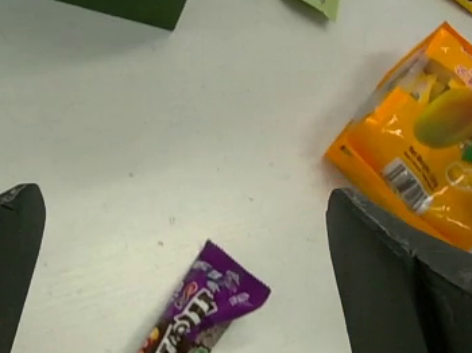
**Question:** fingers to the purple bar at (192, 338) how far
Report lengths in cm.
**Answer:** 22.4

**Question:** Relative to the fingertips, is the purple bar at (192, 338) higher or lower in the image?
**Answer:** lower

